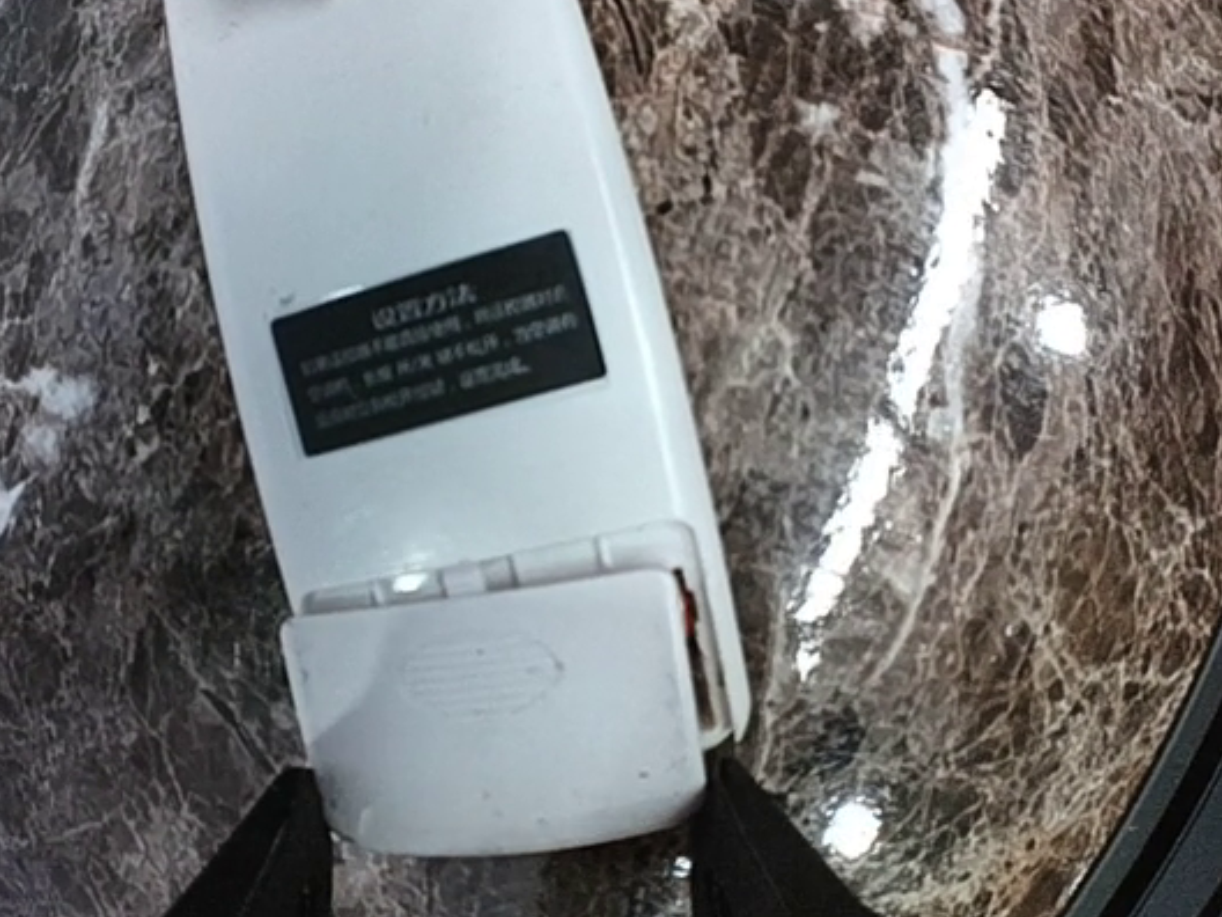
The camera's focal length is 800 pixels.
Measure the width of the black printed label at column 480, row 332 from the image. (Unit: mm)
16mm

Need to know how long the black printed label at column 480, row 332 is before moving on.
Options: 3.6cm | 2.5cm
3.6cm

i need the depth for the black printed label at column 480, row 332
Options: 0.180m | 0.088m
0.088m

